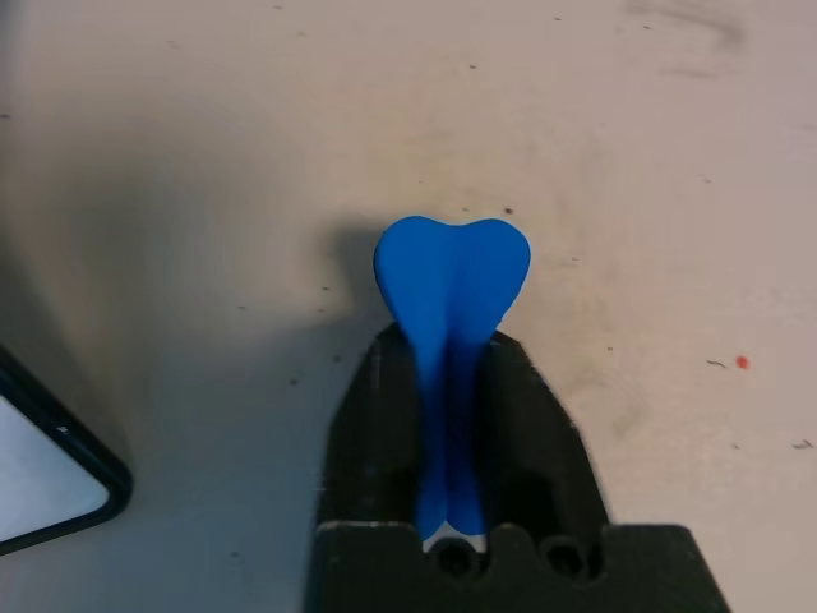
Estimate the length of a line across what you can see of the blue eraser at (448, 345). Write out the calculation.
Physical size ≈ 6.3 cm
Edge pixels: (440, 527), (454, 225)
Apparent size = √((454 − 440)² + (527 − 225)²) = 302 px
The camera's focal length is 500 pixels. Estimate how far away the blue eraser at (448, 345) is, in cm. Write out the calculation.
Distance = focal length × physical size ÷ apparent size = 500 × 6.3 ÷ 302 = 10.4 cm
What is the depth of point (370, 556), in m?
0.06
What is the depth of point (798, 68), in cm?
11.8
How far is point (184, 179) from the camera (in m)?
0.12
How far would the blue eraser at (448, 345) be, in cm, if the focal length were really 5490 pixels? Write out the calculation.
Distance = focal length × physical size ÷ apparent size = 5490 × 6.3 ÷ 302 = 114.5 cm
